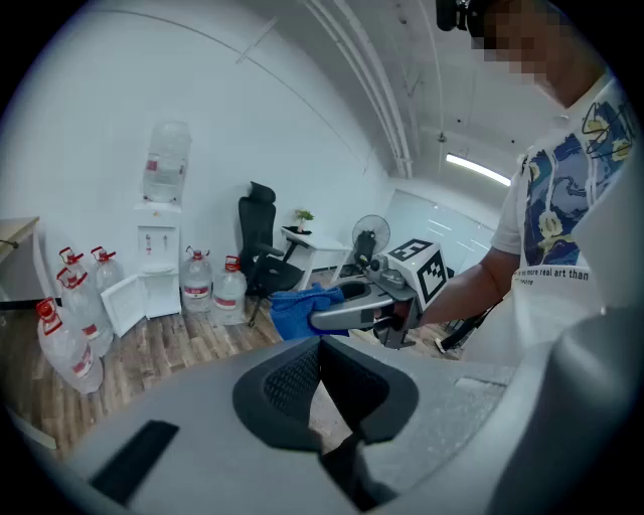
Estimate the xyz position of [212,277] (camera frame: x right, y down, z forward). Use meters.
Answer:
(-0.974, 0.183, 1.178)

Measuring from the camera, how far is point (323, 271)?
3108mm

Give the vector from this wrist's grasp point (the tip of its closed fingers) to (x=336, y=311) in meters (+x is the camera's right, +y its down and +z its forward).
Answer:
(0.008, 0.010, 0.060)

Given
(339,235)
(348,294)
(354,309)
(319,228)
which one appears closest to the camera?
(354,309)

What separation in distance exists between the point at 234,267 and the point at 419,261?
1.251 meters

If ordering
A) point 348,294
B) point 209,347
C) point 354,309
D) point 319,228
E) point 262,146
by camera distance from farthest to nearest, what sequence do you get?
point 319,228, point 262,146, point 209,347, point 348,294, point 354,309

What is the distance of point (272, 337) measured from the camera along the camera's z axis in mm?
1206

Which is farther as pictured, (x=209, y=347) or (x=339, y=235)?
(x=339, y=235)

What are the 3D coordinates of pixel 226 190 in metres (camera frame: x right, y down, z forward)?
(-0.864, -0.598, 1.183)

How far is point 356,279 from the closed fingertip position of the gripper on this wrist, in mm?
129

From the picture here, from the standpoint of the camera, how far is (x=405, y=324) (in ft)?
0.582

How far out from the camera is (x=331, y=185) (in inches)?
85.31

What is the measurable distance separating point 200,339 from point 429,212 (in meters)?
4.014

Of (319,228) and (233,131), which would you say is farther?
(319,228)

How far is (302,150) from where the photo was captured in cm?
155.6

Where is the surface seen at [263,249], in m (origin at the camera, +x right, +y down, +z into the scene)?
(-0.455, -0.051, 1.121)

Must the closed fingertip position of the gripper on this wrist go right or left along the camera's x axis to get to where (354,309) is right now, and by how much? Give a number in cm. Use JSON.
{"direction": "right", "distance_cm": 2.9}

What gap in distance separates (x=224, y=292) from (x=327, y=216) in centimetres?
182.9

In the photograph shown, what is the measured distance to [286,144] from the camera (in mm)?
1384

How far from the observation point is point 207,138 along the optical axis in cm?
85.5

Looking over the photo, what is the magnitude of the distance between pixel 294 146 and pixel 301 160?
0.188 metres

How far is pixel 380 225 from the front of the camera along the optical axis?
2905 millimetres

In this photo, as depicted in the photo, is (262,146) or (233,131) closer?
(233,131)

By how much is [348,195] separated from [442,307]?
2656 millimetres

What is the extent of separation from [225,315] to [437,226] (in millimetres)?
3726

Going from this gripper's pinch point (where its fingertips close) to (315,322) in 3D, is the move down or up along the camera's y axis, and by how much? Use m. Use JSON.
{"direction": "down", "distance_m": 0.023}

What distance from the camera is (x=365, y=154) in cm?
242.5
